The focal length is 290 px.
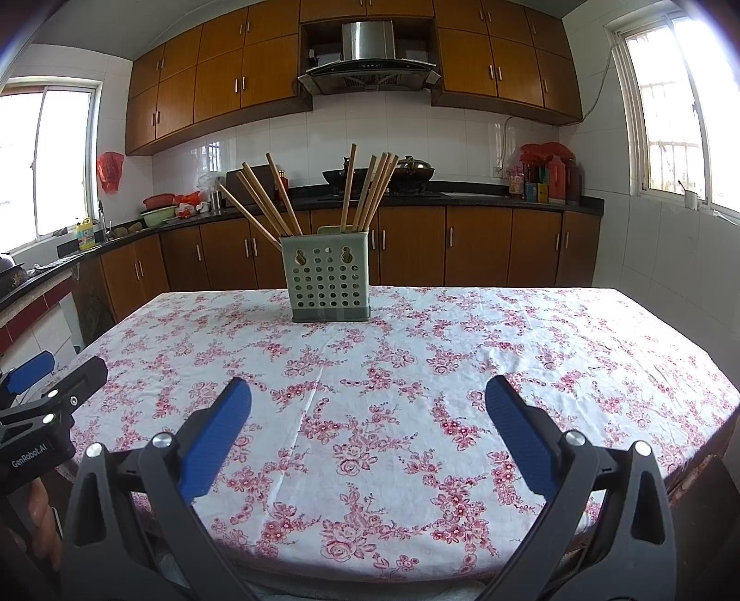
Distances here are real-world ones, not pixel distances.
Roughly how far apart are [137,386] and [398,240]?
1401 millimetres

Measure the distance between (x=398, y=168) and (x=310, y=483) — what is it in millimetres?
1633

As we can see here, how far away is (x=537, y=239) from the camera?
146.2 centimetres

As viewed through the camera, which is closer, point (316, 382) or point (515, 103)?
point (316, 382)

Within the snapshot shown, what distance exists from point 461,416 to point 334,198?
4.974ft

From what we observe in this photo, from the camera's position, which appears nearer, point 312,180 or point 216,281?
point 216,281

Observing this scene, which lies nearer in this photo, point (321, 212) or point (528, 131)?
point (321, 212)

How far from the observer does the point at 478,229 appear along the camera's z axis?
1467 millimetres

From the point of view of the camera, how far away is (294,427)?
0.242 m

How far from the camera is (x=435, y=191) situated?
1.897 metres

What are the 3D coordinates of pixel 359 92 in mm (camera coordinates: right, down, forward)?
(-69, -1505, 1642)

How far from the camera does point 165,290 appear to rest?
1625mm

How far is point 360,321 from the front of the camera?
0.440 m

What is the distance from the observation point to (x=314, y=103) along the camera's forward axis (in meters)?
1.678

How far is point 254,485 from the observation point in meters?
0.178

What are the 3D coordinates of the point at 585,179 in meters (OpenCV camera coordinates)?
(1.564, -0.881, 1.461)

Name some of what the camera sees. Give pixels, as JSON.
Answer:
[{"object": "white tiled wall", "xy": [671, 287]}]

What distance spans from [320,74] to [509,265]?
161.2 centimetres
